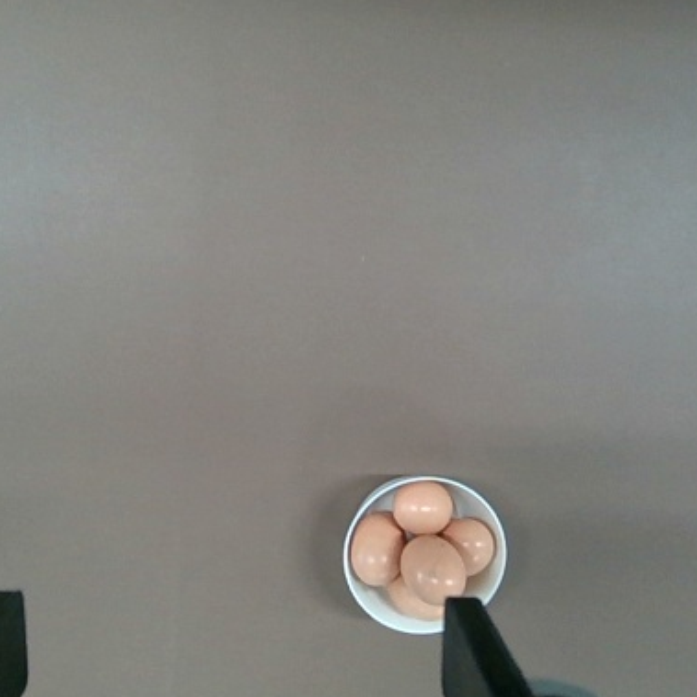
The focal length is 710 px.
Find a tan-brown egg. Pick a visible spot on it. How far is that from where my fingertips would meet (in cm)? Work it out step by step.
Where the fingertips would meet: pixel (240, 611), depth ~ 16.4 cm
Tan-brown egg: pixel (433, 565), depth ~ 48.7 cm
Ahead = object depth - fingertip depth = 48.7 - 16.4 = 32.3 cm
Right of the fingertips ~ 11.1 cm
Down from the fingertips ~ 8.7 cm
Straight-line distance = sqrt(ahead**2 + right**2 + down**2) = sqrt(32.3**2 + 11.1**2 + 8.7**2) = 35.2 cm
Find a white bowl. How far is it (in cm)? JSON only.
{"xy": [469, 504], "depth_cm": 53.2}
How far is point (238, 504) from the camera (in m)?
0.553
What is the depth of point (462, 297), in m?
0.539
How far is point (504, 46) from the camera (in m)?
0.520
